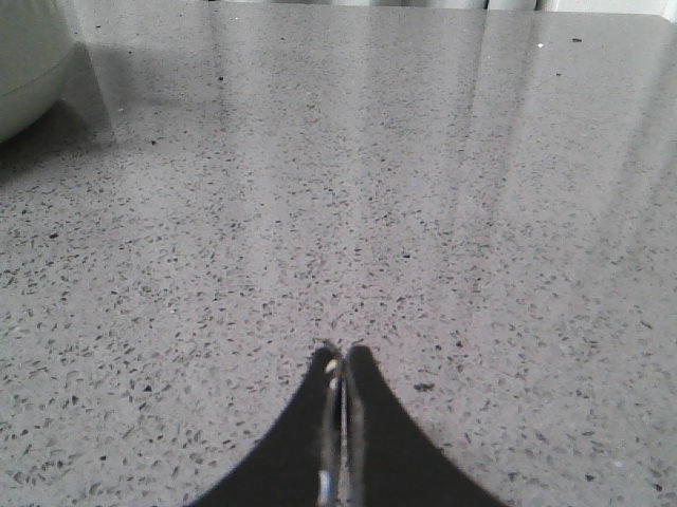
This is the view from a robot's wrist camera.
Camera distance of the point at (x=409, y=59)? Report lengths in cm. 41.9 centimeters
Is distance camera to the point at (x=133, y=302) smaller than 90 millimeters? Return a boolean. false
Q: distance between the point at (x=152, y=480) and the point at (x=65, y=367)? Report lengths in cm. 5.3 centimeters
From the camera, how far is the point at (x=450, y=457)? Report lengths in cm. 14.4 centimeters
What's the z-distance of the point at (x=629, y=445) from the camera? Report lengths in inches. 5.9 inches
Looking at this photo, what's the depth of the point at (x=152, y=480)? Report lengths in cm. 13.7 centimeters
